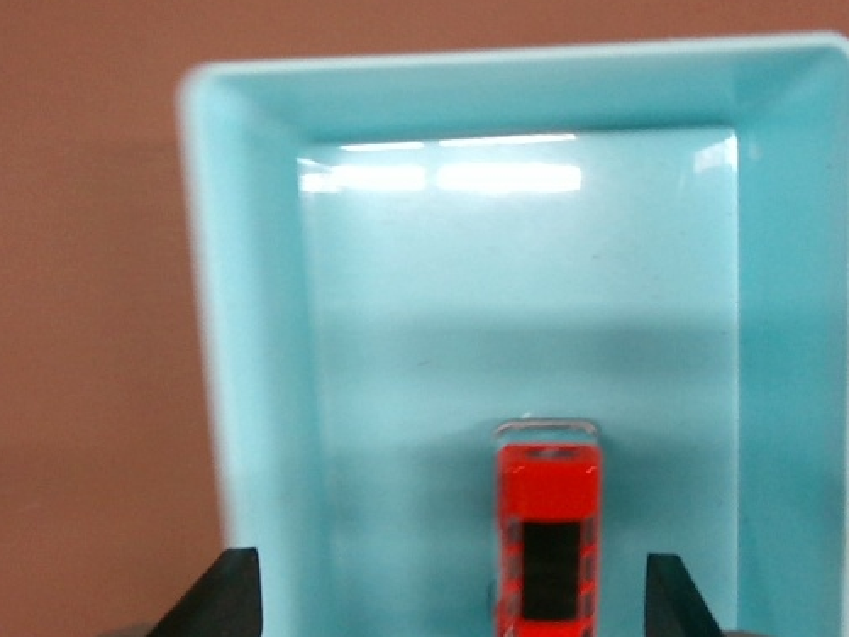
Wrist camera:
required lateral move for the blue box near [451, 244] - Left
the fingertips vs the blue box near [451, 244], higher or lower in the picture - Lower
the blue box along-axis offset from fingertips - 181 mm
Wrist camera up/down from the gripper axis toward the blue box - Up
